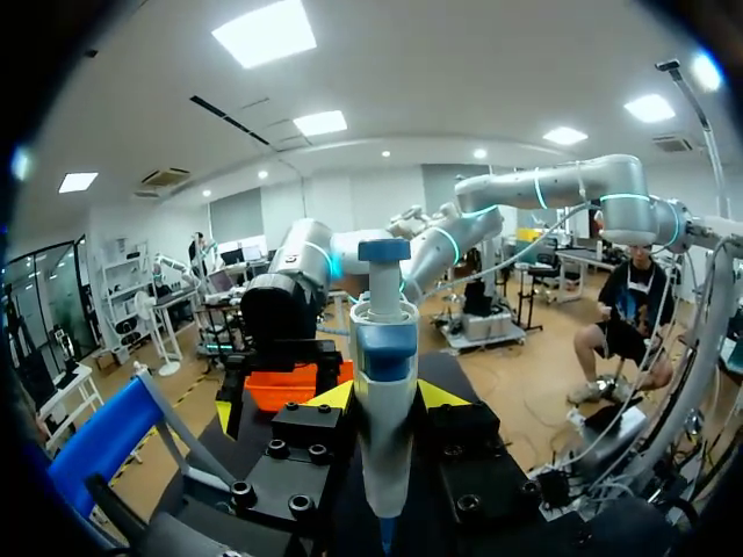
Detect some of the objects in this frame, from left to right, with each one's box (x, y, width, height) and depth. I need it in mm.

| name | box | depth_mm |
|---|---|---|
| computer monitor | [209, 270, 24, 22] | 1956 |
| computer monitor | [221, 248, 24, 18] | 4978 |
| computer monitor | [241, 245, 21, 16] | 5102 |
| orange plastic bin | [244, 361, 109, 51] | 499 |

